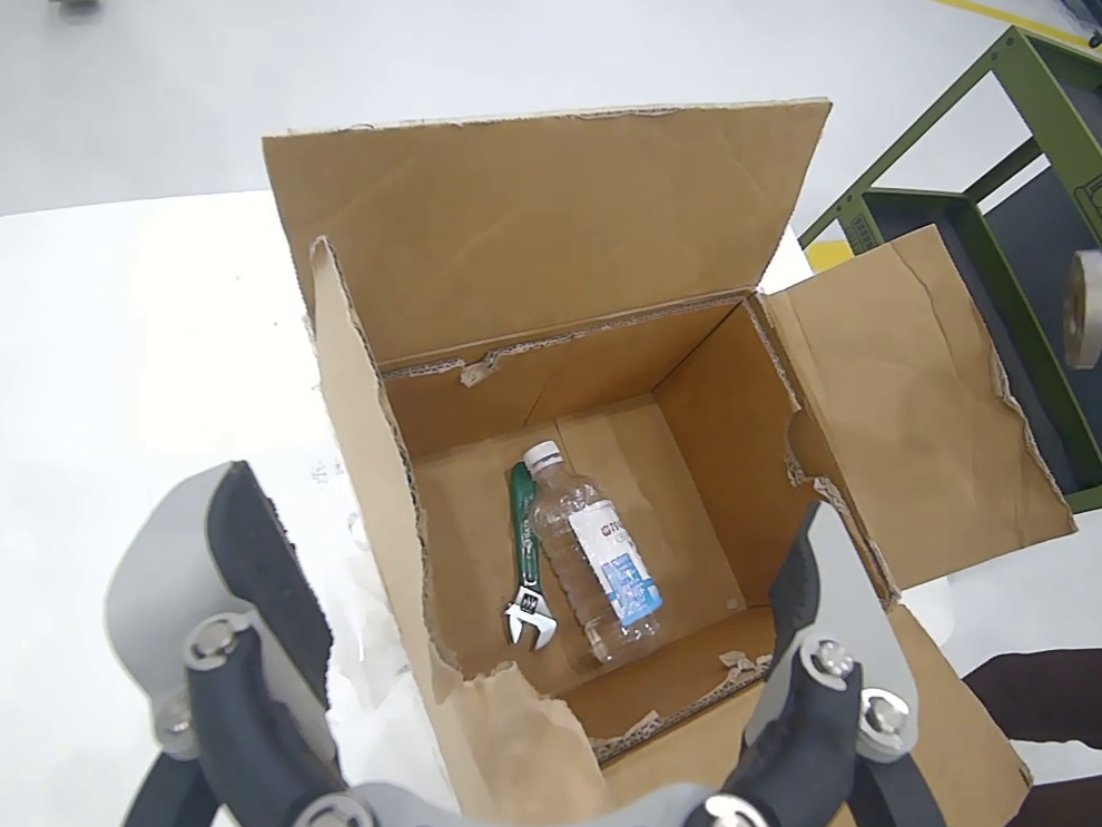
What's the depth of the bottle in this frame (cm)?
39.7cm

What is the maximum extent of the bottle (cm)?
19.0cm

Tell me the distance between the camera and the green metal cart. I need it in cm.
64.4cm

